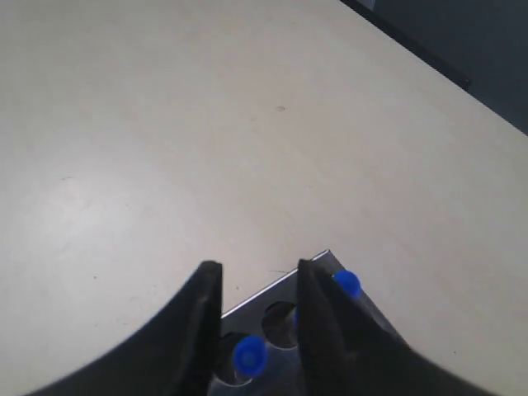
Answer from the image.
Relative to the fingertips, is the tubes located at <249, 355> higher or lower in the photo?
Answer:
The tubes located at <249, 355> is lower in the photo.
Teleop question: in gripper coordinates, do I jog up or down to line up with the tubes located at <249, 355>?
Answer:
For pointing at the tubes located at <249, 355>, the required vertical shift in the tool frame is down.
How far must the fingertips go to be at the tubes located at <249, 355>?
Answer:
Measured at the fingertips, my distance to the tubes located at <249, 355> is 0.039 metres.
